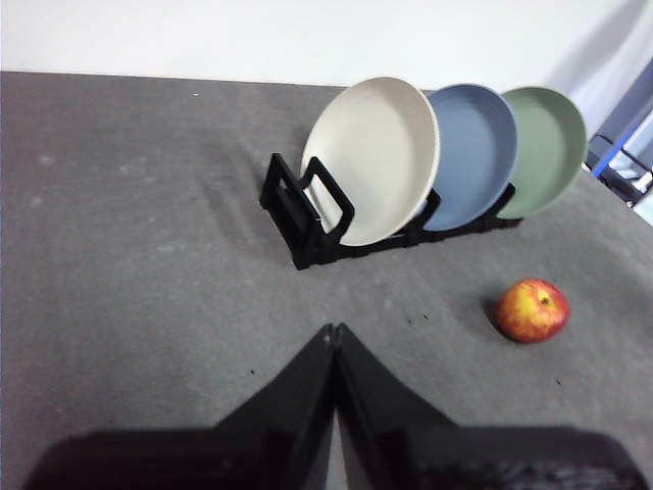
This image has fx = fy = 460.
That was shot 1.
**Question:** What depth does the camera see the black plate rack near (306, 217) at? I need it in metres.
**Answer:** 0.532 m

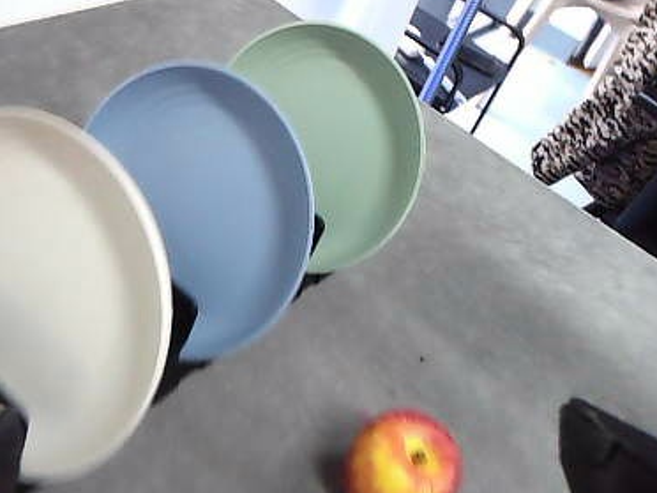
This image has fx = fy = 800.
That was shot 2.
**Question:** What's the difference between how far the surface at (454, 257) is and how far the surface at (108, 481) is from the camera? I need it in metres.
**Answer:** 0.304 m

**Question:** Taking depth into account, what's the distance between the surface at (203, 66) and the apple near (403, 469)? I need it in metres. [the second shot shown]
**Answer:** 0.292 m

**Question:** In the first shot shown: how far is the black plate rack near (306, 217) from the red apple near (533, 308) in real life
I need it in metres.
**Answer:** 0.274 m

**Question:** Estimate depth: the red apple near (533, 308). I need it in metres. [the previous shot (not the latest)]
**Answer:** 0.519 m

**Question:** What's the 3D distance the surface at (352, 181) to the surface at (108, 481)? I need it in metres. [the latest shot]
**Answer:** 0.299 m

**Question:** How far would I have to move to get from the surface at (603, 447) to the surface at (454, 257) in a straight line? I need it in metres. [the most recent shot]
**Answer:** 0.684 m

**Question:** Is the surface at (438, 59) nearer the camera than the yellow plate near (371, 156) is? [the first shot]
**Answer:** no

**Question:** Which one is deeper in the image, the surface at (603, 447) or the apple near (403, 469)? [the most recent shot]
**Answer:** the apple near (403, 469)

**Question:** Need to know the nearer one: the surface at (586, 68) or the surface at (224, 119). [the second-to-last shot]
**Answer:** the surface at (224, 119)

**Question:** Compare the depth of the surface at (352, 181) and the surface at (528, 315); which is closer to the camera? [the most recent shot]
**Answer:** the surface at (352, 181)

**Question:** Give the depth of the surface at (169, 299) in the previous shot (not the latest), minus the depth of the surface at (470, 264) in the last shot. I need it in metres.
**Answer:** -0.343 m

